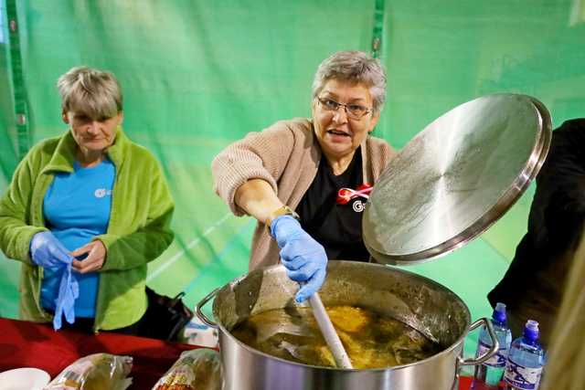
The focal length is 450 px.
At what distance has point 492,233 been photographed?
204cm

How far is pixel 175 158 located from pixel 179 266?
577 millimetres

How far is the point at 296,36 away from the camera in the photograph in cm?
199

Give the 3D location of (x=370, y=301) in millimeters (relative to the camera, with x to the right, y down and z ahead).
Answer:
(188, 257, 1075)

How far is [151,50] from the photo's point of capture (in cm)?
210

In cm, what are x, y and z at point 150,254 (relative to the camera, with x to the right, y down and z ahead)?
(-53, 22, 168)

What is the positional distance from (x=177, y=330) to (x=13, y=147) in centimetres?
129

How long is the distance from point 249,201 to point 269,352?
35 cm

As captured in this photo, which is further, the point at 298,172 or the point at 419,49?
the point at 419,49

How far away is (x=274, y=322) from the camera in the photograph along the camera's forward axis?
1.03m

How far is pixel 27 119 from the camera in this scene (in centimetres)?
228

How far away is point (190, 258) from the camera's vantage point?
2.37 m

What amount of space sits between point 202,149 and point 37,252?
937 millimetres

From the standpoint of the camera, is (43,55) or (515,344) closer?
(515,344)

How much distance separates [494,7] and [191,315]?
6.23 ft

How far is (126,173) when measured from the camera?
1.68 metres

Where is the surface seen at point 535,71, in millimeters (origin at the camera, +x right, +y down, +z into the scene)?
(991, -504, 1828)

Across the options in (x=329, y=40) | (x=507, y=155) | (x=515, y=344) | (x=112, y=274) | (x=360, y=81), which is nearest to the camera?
(x=507, y=155)

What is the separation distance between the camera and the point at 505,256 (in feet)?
6.68

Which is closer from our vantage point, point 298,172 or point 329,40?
point 298,172

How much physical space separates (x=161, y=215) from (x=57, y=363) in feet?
2.34

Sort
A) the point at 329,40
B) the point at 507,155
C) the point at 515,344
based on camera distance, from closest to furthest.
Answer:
1. the point at 507,155
2. the point at 515,344
3. the point at 329,40

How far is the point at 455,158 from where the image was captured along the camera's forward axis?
3.28 feet
